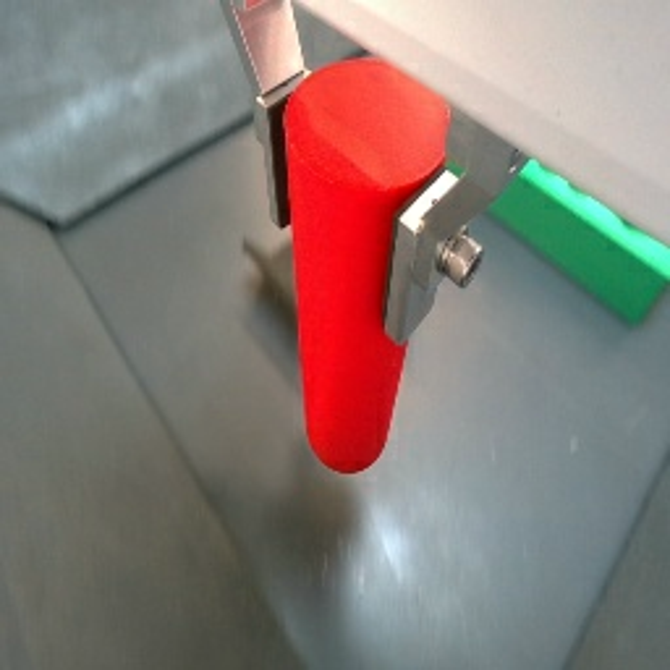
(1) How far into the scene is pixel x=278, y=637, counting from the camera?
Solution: 236 millimeters from the camera.
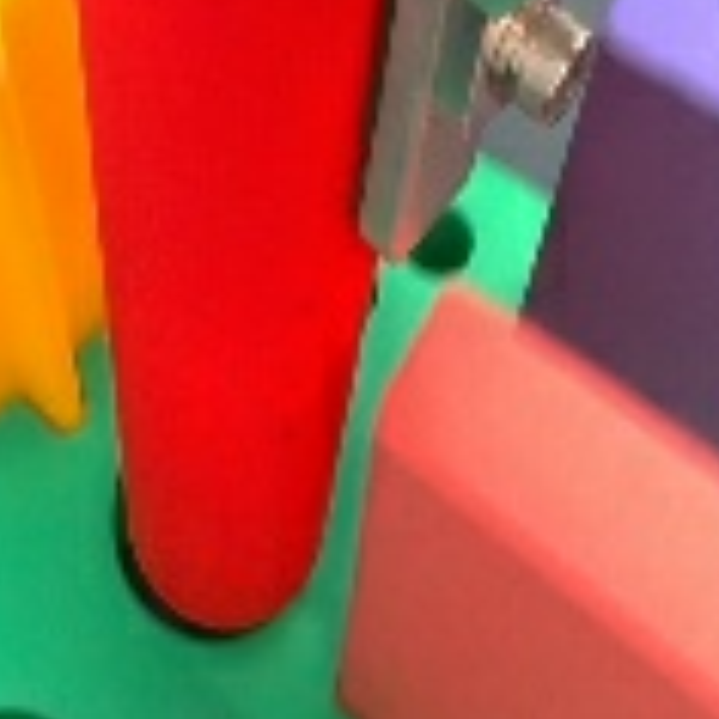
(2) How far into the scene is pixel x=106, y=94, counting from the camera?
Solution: 130 millimeters from the camera.
